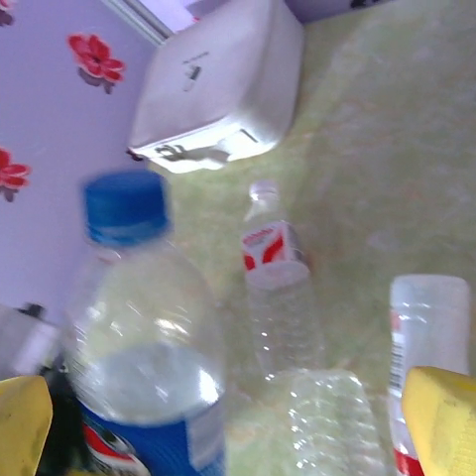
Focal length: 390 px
Operator: Taking image rows numbered from the top, is the row of the blue-capped bottle seen at (146, 341) minus the row of the blue label seen at (185, 446) negative or positive? Format: JSON
Robot: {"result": "negative"}
Operator: Sweeping the blue label seen at (185, 446) closer to the white-labelled bottle seen at (285, 312): fingers go on which side of the blue label seen at (185, 446), right or left, in the camera view? Format: JSON
Robot: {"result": "left"}
Operator: Moving the white-labelled bottle seen at (285, 312) only sideways to close the gap with the blue label seen at (185, 446), does it go left or right? Format: JSON
Robot: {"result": "left"}
Operator: A card covers exactly one half of the image, left or right. Which half must it be if the blue-capped bottle seen at (146, 341) is hidden? Format: JSON
Robot: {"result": "left"}
Operator: Splitting the image down the middle and listing items per half, on which half's list, right or left, does the blue-capped bottle seen at (146, 341) not appear? Format: JSON
Robot: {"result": "right"}
